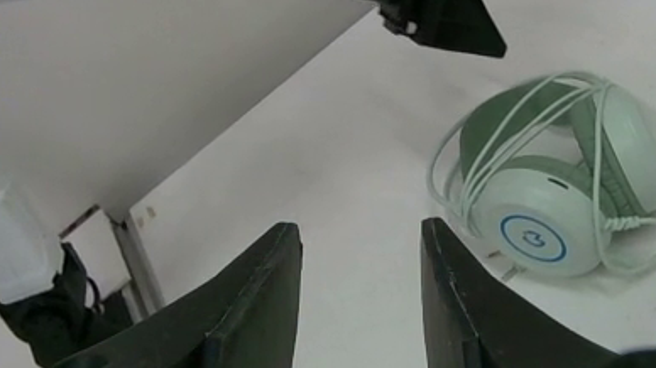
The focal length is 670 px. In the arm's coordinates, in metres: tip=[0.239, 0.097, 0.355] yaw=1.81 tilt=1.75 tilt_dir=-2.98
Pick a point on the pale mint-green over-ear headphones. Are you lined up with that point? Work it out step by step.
Pale mint-green over-ear headphones: pixel (552, 213)
Spot straight below the gripper: below the picture
Offset right in the picture ≈ 0.016 m
Offset up in the picture ≈ 0.226 m
Picture right, in the arm's axes = (cos(yaw), sin(yaw)) = (cos(1.81), sin(1.81)) = (-0.237, 0.972)
Picture up, in the arm's axes = (-sin(yaw), cos(yaw)) = (-0.972, -0.237)
Move = offset right × picture right + offset up × picture up = 0.016 × (-0.237, 0.972) + 0.226 × (-0.972, -0.237) = (-0.223, -0.038) m
Target = tip + move = (0.239, 0.097) + (-0.223, -0.038) = (0.016, 0.059) m
Distance to move = √((-0.223)² + (-0.038)²) = 0.226 m
Lined up (within 0.02 m)? 0.226 ≥ 0.02, so no
